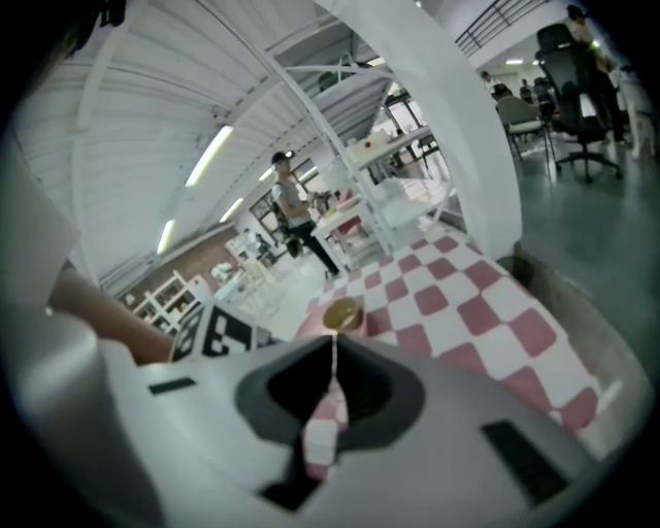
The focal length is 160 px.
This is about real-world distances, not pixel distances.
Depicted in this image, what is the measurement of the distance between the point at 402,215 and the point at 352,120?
104.9cm

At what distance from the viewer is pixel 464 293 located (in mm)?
285

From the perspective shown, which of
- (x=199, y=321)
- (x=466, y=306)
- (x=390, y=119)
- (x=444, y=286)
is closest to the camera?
(x=199, y=321)

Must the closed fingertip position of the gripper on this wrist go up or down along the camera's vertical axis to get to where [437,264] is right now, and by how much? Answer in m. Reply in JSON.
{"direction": "up", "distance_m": 0.038}

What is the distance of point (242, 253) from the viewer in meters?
5.22

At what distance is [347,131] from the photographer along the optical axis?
1.35 m

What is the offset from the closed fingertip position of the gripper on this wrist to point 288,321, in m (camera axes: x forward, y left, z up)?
(1.911, 0.646, -0.811)

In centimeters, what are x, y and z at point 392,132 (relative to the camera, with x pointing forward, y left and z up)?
(439.8, -203.4, 451.5)

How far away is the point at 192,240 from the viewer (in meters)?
3.97

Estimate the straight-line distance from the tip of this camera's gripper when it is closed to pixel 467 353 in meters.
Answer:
0.28

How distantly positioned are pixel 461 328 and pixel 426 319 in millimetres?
79

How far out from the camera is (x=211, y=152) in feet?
5.25

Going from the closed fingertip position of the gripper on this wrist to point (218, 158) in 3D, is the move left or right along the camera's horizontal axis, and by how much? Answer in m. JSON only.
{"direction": "left", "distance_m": 2.352}

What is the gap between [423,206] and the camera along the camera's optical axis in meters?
0.87

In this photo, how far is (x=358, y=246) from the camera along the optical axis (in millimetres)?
2579

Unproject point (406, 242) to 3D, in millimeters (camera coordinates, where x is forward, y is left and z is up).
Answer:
(1532, -752, 173)

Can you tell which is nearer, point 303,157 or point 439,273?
point 439,273

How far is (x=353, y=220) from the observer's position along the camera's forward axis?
253.1cm

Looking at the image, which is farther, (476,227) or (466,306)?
(476,227)

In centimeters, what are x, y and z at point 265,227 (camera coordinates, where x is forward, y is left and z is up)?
(487.6, 233.8, 107.6)

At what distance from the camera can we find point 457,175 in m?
0.59

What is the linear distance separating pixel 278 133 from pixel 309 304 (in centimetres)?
424.2

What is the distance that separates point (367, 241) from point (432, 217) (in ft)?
3.76

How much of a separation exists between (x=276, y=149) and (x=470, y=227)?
4469 millimetres

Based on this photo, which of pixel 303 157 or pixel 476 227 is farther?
pixel 303 157

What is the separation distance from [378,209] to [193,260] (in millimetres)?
5824

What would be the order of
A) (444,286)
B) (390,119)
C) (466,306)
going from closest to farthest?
(466,306) < (444,286) < (390,119)
